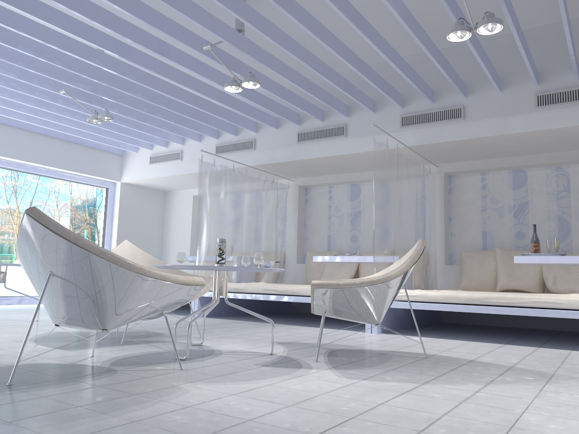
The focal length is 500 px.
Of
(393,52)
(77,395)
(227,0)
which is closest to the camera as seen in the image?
(77,395)

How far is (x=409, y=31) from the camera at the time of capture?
3983 mm

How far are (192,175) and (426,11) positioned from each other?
420 centimetres

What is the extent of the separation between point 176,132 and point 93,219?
3900 millimetres

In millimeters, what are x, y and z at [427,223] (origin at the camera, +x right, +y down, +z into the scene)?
(1653, 78, 6019)

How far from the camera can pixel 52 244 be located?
220 cm

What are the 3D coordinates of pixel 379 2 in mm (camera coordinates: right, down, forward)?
(848, -2016, 4712)

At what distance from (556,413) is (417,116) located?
14.2 feet

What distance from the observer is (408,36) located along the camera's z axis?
5.34 meters

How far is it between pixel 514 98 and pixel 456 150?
0.87m

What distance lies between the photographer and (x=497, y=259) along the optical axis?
5.79 meters

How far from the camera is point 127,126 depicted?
6.80 meters

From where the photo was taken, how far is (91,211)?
994 cm

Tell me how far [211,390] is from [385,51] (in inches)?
134

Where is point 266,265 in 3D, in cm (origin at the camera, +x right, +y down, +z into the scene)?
(-14, 31, 316)

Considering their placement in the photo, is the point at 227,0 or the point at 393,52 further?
the point at 393,52

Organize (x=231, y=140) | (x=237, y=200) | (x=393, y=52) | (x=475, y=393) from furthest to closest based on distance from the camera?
(x=231, y=140)
(x=237, y=200)
(x=393, y=52)
(x=475, y=393)

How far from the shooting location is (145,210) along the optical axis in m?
8.82

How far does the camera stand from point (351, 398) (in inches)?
80.3

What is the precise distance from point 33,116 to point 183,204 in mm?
2891

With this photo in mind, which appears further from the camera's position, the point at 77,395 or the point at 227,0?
the point at 227,0

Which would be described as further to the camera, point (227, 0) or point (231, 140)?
point (231, 140)

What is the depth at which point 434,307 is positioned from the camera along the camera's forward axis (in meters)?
4.28
